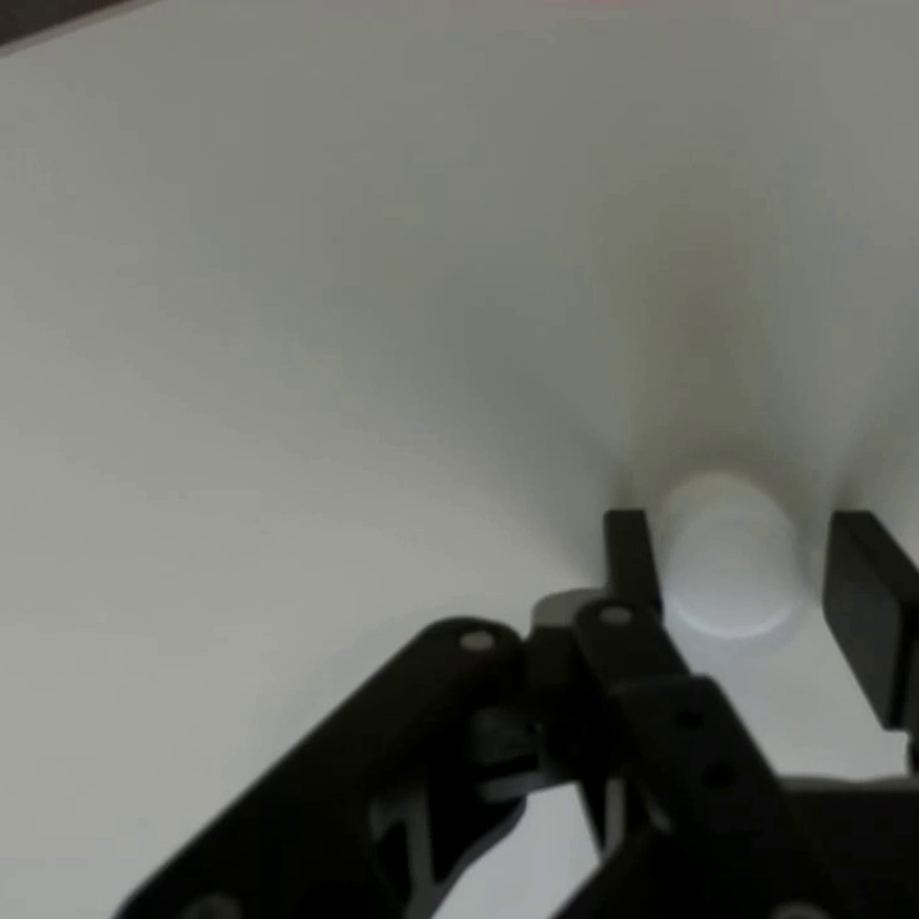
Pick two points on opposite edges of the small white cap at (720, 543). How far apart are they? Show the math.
Physical size ≈ 3.4 cm
Edge pixels: (697, 472), (756, 649)
Size in pixels = √((756 - 697)² + (649 - 472)²) = 187 px
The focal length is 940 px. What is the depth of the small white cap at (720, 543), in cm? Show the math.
Depth = focal length × physical size / size in pixels = 940 × 3.4 / 187 = 17.1 cm
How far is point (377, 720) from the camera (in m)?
0.103
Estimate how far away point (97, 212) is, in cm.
16.2
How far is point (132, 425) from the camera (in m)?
0.169
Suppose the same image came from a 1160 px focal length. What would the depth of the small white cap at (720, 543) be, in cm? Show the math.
Depth = focal length × physical size / size in pixels = 1160 × 3.4 / 187 = 21.1 cm
